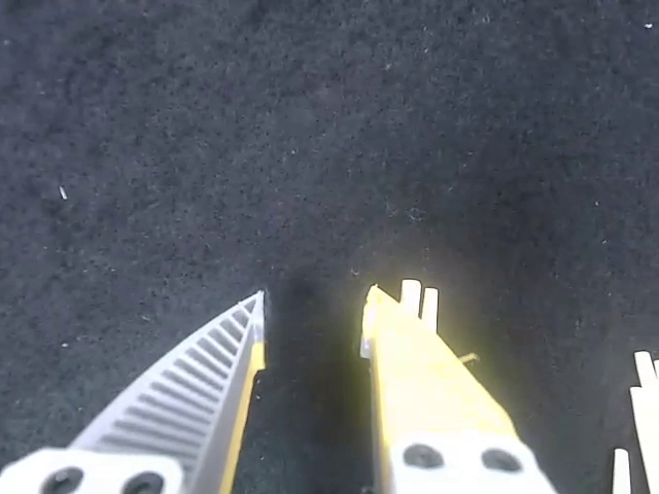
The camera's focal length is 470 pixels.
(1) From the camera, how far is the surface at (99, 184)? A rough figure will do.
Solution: 0.13 m
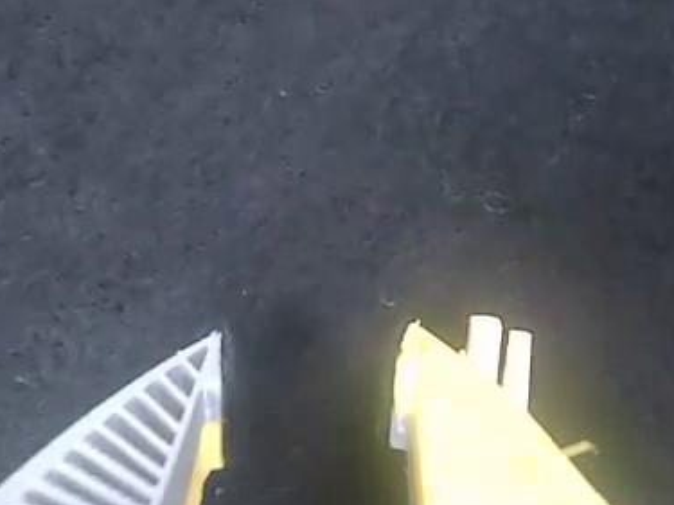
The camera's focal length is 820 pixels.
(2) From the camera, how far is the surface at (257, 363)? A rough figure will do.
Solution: 0.14 m
